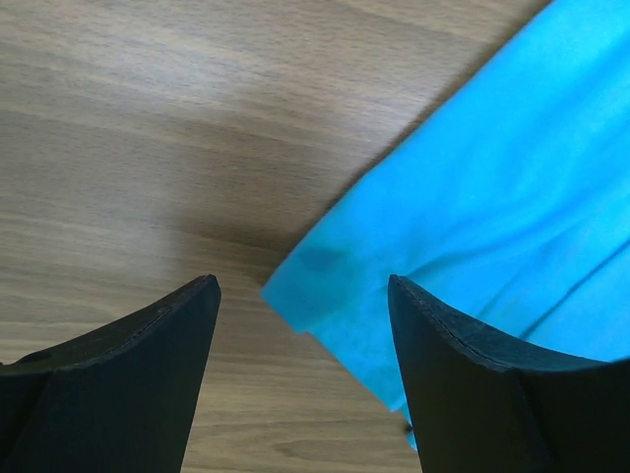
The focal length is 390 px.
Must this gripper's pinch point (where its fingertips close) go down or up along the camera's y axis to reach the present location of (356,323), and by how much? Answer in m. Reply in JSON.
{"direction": "down", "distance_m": 0.024}

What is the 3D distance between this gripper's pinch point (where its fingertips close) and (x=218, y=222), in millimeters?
47

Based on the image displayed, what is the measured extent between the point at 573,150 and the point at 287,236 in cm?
13.7

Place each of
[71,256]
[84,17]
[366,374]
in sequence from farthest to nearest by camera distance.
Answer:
[366,374]
[71,256]
[84,17]

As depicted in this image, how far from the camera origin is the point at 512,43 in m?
0.16

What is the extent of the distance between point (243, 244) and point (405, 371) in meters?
0.09

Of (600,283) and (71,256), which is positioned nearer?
(71,256)

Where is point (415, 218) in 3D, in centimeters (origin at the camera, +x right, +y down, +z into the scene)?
(4.5, -1.1, 17.7)

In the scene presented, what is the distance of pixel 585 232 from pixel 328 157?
140 millimetres

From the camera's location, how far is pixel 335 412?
20.7 centimetres

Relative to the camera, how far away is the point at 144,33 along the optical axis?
0.457ft

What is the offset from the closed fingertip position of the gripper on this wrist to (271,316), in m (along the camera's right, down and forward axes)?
(-0.016, 0.019, 0.033)

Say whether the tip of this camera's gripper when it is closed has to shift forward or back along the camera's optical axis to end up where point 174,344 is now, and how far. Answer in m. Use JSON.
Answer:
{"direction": "back", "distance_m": 0.042}

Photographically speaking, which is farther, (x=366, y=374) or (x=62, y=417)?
(x=366, y=374)

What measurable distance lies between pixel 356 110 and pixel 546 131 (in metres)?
0.09

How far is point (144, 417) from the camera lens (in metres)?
0.09

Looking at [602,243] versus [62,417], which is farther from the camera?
[602,243]

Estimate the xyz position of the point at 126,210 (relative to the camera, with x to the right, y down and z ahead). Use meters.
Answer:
(-0.078, -0.013, 0.157)

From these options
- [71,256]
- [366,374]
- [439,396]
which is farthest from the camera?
[366,374]

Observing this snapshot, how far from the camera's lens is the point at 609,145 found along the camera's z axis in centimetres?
17.9

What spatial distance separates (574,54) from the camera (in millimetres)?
165

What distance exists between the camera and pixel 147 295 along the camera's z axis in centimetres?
16.9

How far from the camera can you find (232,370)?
0.614 feet

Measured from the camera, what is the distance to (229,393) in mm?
191

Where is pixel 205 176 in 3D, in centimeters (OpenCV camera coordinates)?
(-4.6, -2.7, 15.8)

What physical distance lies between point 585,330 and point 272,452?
0.616ft

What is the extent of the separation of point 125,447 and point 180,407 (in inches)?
1.24
